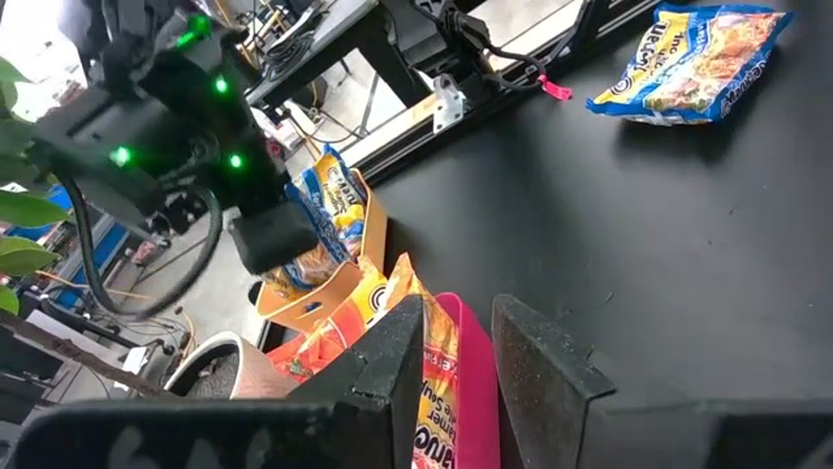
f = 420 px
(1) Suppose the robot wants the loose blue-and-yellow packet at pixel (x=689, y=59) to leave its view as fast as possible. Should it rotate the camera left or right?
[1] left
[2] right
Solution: [1]
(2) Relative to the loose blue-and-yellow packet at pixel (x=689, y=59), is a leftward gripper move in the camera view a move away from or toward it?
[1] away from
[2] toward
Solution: [1]
